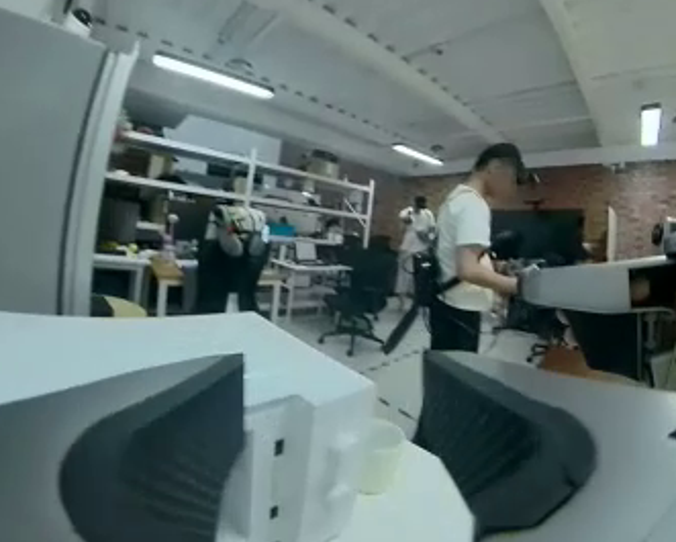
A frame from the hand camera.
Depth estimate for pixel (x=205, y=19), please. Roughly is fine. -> 2.0 m
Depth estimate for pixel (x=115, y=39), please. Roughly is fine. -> 2.2 m
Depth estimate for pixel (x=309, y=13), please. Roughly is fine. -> 1.8 m
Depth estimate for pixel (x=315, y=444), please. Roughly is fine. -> 0.3 m
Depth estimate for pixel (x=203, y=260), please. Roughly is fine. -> 2.0 m
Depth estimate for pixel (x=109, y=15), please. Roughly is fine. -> 1.9 m
